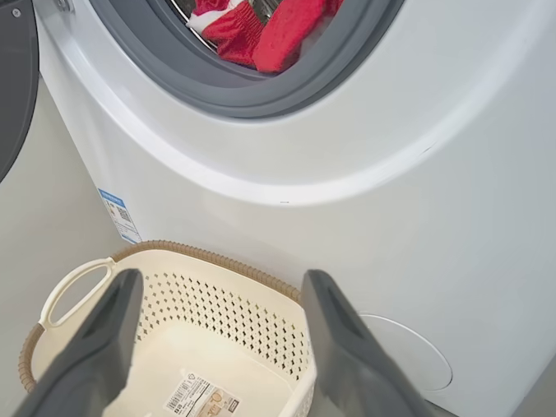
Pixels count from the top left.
**Does the spot at x=403, y=42 appear closer to the camera than the spot at x=536, y=336 in this picture? Return JSON.**
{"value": true}

**Measure the spot at x=187, y=248 to the spot at x=322, y=91, straight line. Give it in millimetres. Return JSON.**
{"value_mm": 255}

**Which one is closer up, the spot at x=187, y=248 or the spot at x=335, y=76? Return JSON.**
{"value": "spot at x=335, y=76"}

**Please report the distance between the lens and the spot at x=322, y=91. Give it in millimetres. Return JSON.**
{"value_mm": 305}

**Range to the spot at x=359, y=348 in millimetres? Return JSON.**
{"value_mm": 79}

